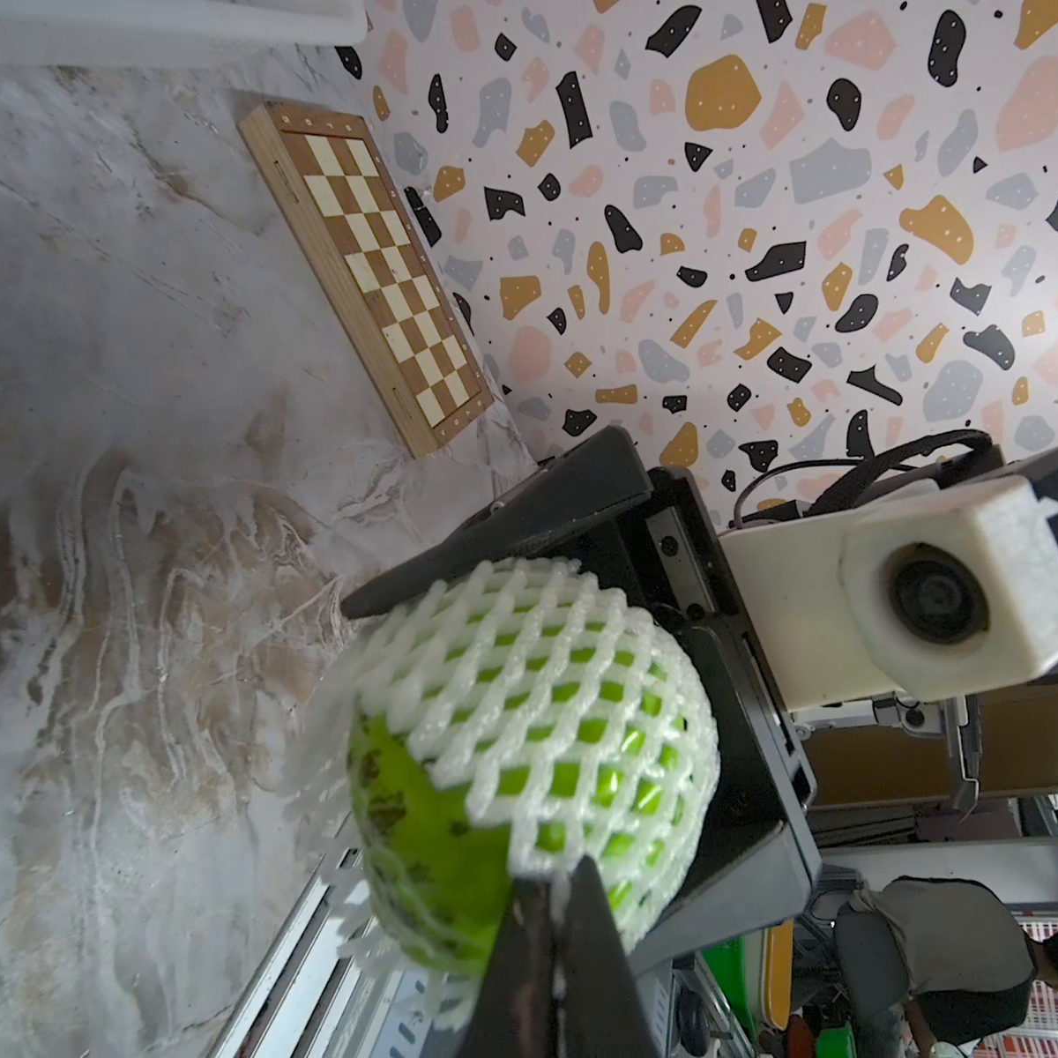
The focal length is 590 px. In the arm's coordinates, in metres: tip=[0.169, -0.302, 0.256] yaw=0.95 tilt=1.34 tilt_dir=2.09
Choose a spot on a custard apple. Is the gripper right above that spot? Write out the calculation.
Custard apple: pixel (435, 848)
Going straight down, the gripper lands at: (404, 901)
Offset right in the picture ≈ -0.011 m, ignoring height (the point only appears right of the landing spot because of the viewpoint)
Offset up in the picture ≈ 0.005 m
Picture right, in the arm's axes = (cos(yaw), sin(yaw)) = (cos(0.95), sin(0.95)) = (0.582, 0.813)
Picture up, in the arm's axes = (-sin(yaw), cos(yaw)) = (-0.813, 0.582)
Move = offset right * picture right + offset up * picture up = -0.011 * (0.582, 0.813) + 0.005 * (-0.813, 0.582) = (-0.010, -0.006) m
New position = tip + move = (0.169, -0.302) + (-0.010, -0.006) = (0.159, -0.308) m
Length of the move = sqrt((-0.010)^2 + (-0.006)^2) = 0.012 m
Lined up (within 0.02 m)? 0.012 < 0.02, so yes
